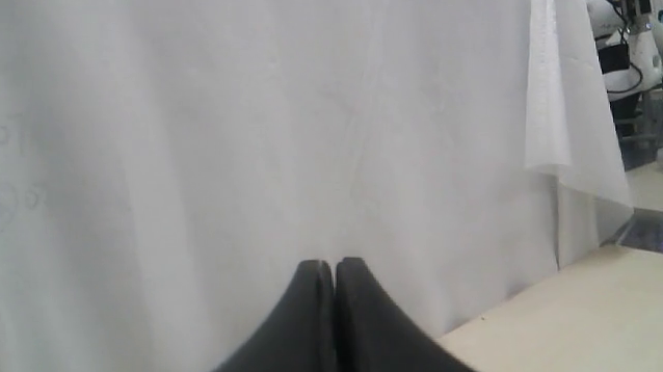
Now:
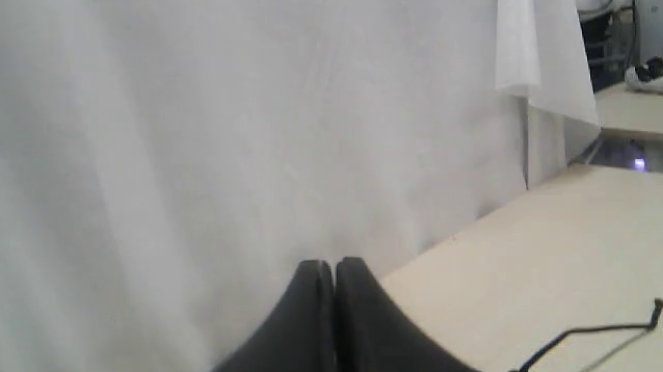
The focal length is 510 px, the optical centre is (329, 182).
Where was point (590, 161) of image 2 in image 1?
[622, 241]
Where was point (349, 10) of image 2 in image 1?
[382, 90]
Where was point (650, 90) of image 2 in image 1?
out of view
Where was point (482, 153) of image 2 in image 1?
[512, 230]
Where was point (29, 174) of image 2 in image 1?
[70, 239]
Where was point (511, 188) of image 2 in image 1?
[542, 267]
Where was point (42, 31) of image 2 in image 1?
[96, 106]
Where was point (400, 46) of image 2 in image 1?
[431, 123]
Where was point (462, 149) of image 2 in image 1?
[492, 225]
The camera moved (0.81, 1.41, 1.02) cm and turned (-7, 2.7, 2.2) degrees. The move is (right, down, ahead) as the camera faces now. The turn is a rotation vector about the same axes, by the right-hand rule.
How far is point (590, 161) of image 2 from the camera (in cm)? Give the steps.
Match in image 1: (622, 241)
Lens distortion: small
With the camera's turn undone = (622, 241) rotated by (7, -2.7, -2.2) degrees = (590, 167)
Shift in y = 167 − 161 = 6 px, too small to triangulate
Depth ≈ 123.5 cm
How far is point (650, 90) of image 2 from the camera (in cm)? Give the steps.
Match in image 1: out of view, so can't triangulate
Depth ≈ 160.9 cm
